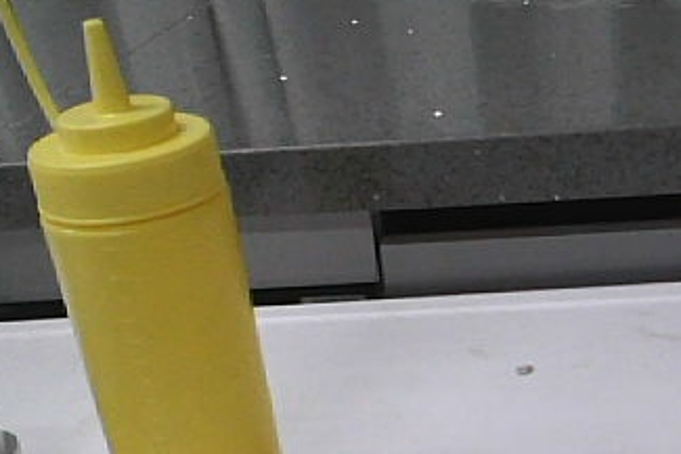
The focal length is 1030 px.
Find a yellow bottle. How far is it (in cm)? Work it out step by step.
Pixel: (128, 178)
Endpoints: (67, 302), (241, 261)
Apparent span = √((241 − 67)² + (302 − 261)²) = 179 px
Real span ≈ 5.8 cm
Depth = focal length × real span / apparent span = 1030 × 5.8 / 179 = 33.4 cm
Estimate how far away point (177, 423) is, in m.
0.36
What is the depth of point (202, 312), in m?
0.35
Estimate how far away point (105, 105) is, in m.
0.34
